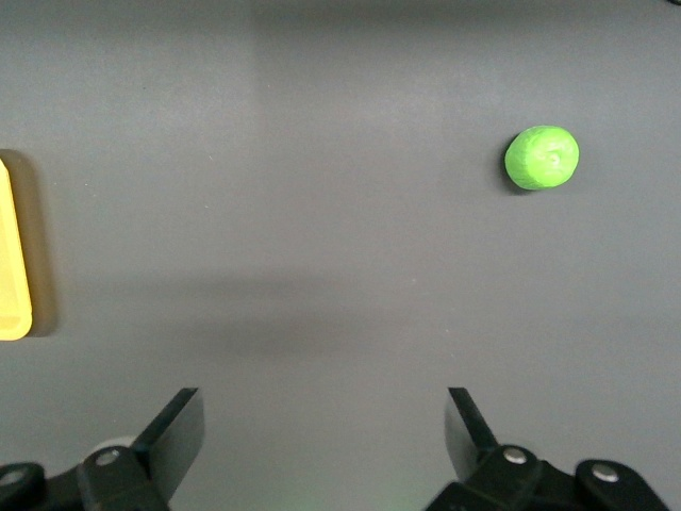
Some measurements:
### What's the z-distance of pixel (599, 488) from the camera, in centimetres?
about 9 cm

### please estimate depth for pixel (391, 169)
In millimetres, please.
about 522 mm

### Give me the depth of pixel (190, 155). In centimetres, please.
about 53 cm

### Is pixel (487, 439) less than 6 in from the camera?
yes

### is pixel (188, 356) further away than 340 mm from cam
yes

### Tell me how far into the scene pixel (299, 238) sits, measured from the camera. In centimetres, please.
about 55 cm

